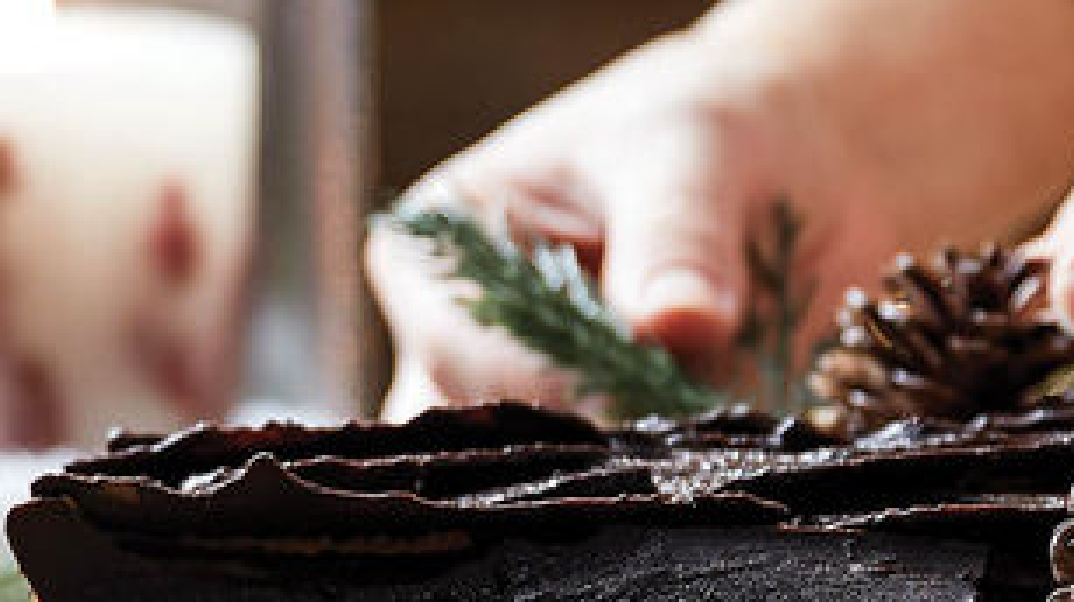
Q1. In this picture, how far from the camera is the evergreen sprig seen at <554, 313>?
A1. 94.3 cm

